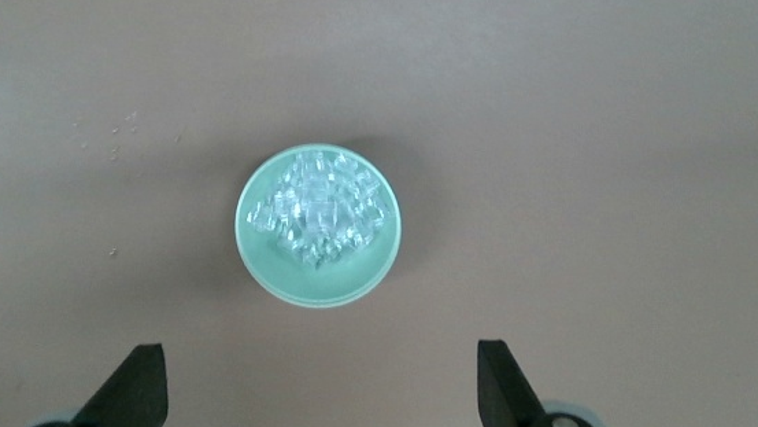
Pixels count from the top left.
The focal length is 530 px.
Which one is physically more compact, the bowl near (274, 269) or the ice near (321, 209)?
Answer: The ice
The spot occupied by the ice near (321, 209) is where the bowl near (274, 269) needs to end up; what move in the camera's left/right, up/down and forward/back directions gets it there?
Answer: 0.039 metres right, 0.051 metres up and 0.004 metres forward
